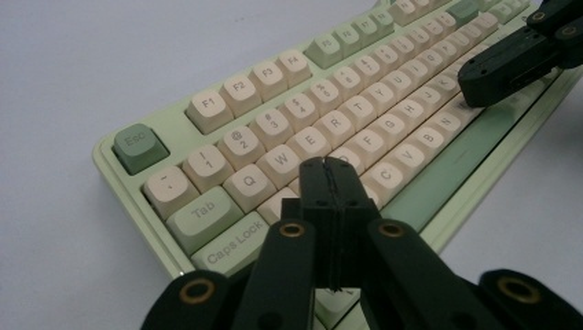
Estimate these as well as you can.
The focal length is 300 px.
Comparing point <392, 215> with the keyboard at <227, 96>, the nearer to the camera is point <392, 215>.
